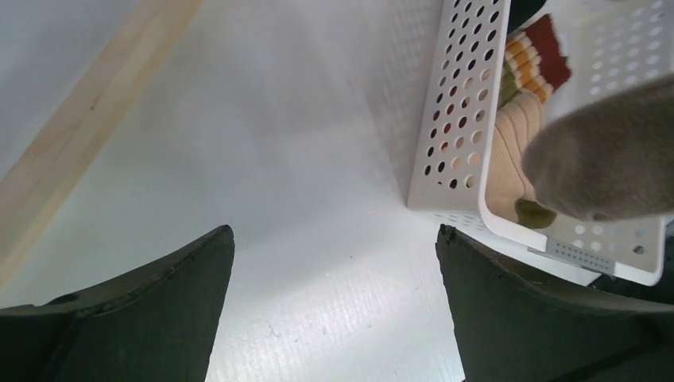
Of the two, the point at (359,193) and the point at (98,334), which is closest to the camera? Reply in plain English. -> Of the point at (359,193) and the point at (98,334), the lower depth value goes to the point at (98,334).
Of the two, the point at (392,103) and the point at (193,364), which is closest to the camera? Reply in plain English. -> Of the point at (392,103) and the point at (193,364), the lower depth value goes to the point at (193,364).
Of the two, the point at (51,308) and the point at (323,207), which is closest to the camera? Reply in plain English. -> Of the point at (51,308) and the point at (323,207), the lower depth value goes to the point at (51,308).
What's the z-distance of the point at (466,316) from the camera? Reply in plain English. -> From where the picture was taken, the point at (466,316) is about 11.4 cm away.
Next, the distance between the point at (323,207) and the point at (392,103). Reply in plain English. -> The estimated distance from the point at (392,103) to the point at (323,207) is 10.5 cm.
